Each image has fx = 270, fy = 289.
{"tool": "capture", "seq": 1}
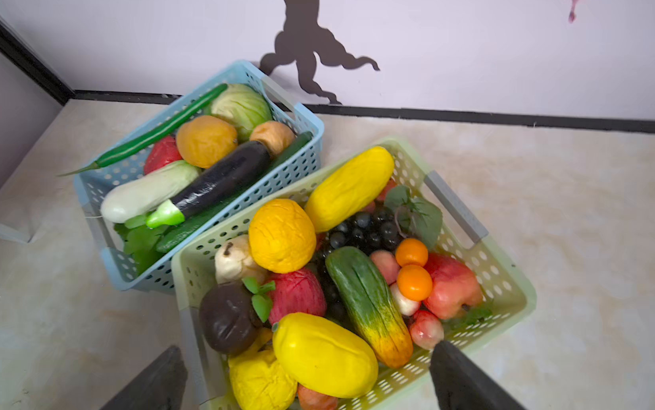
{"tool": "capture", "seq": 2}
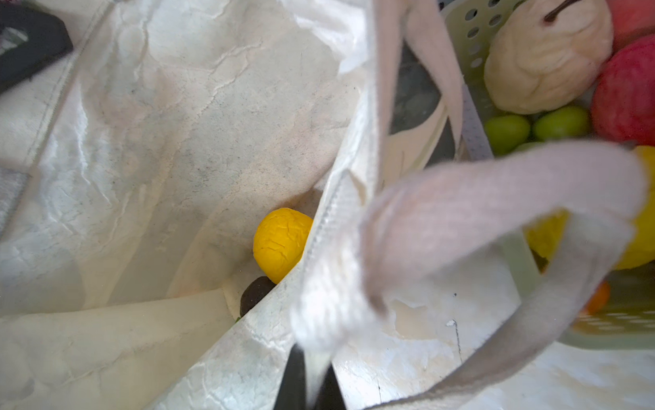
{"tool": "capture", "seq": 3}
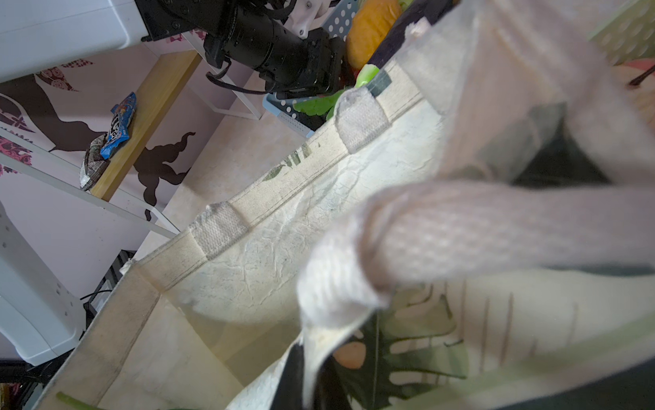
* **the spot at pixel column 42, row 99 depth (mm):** 456
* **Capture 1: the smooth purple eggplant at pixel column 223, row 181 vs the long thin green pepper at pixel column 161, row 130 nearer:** smooth purple eggplant
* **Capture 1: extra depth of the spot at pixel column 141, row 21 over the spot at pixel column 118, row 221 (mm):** 111
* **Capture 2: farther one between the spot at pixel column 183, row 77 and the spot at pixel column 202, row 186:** spot at pixel column 202, row 186
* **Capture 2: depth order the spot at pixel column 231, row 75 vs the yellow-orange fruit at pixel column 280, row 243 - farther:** yellow-orange fruit at pixel column 280, row 243
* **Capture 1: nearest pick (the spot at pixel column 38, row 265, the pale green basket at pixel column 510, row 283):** pale green basket at pixel column 510, row 283
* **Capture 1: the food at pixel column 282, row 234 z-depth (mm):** 250
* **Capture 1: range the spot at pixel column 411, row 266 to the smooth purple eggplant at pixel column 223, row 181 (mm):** 222
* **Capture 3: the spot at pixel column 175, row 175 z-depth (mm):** 661
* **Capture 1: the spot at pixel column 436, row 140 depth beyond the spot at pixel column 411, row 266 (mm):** 142
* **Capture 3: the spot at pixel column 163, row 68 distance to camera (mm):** 496
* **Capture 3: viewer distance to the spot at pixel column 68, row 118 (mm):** 488
